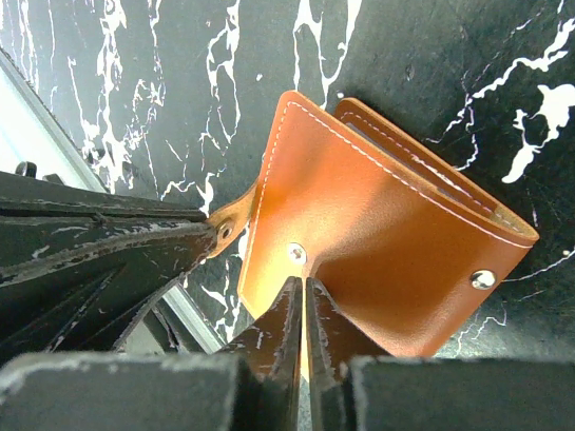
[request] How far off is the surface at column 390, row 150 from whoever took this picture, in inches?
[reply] About 4.8 inches.
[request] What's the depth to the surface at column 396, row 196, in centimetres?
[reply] About 11.1 centimetres.
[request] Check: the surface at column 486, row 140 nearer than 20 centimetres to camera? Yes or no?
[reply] Yes.
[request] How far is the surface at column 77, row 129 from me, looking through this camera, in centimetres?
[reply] About 30.6 centimetres.
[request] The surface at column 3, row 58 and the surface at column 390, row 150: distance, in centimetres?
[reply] About 39.6 centimetres.
